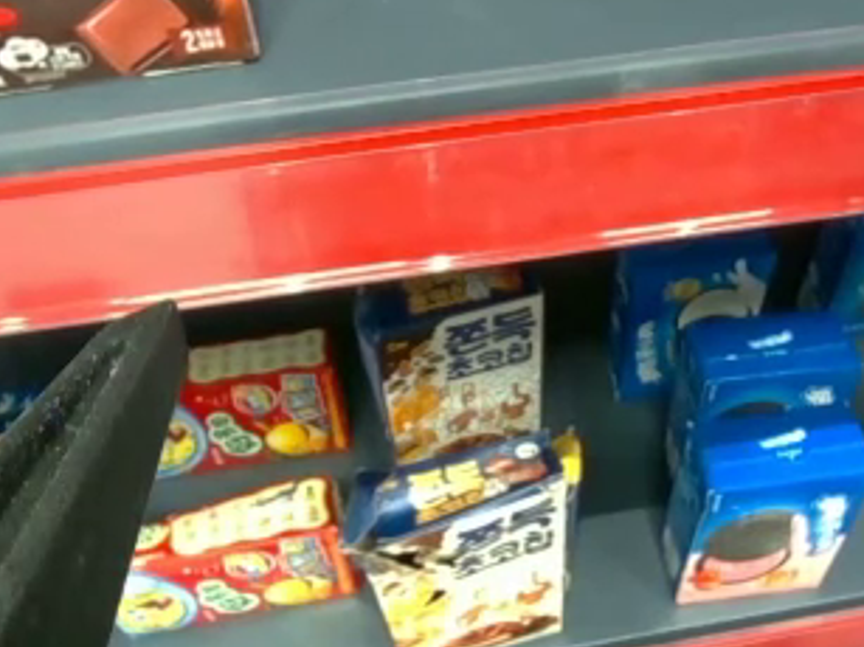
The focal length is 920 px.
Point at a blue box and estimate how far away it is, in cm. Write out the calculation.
Location: (688, 279)
Opposite edges: (612, 327), (760, 306)
Size in the image = √((760 − 612)² + (327 − 306)²) = 149 px
Actual size ≈ 9.6 cm
Depth = focal length × actual size ÷ size in the image = 920 × 9.6 ÷ 149 = 59.3 cm
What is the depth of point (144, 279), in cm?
23.7
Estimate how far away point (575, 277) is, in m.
0.69
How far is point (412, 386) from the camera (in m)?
0.54
